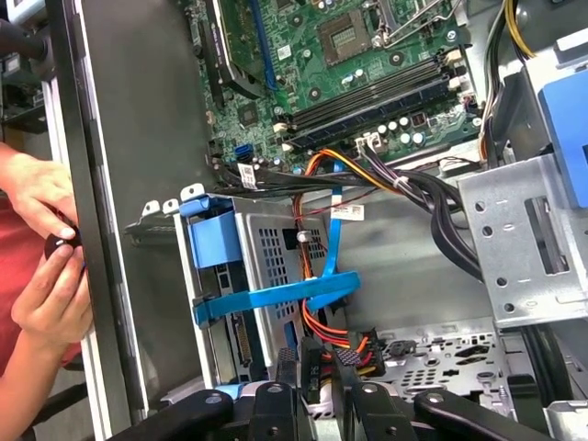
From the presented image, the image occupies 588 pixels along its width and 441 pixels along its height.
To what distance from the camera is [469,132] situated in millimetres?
279

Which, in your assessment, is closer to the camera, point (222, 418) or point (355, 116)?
point (222, 418)

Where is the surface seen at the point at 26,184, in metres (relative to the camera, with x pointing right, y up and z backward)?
(-0.346, 0.054, -0.468)

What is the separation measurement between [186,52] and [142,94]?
0.119m

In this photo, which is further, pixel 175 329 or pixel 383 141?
pixel 383 141

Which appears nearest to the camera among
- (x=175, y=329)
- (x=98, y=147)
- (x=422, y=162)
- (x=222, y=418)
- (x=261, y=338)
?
(x=222, y=418)

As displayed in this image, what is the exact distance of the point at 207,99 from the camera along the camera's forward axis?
1.276 ft

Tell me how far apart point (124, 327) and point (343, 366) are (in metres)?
0.147

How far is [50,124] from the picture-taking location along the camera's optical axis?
54.3 cm

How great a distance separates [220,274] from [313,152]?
0.153 m

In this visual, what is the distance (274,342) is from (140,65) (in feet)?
0.815

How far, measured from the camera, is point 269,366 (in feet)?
0.665

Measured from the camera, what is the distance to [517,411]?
0.436ft

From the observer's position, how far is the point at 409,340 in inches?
11.99

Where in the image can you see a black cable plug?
[310,349]

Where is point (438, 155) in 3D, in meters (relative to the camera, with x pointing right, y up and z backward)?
(0.118, 0.057, -0.293)

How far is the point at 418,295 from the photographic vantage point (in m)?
0.312

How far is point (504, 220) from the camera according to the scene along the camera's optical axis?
14.1 centimetres

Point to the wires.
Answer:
(335, 332)
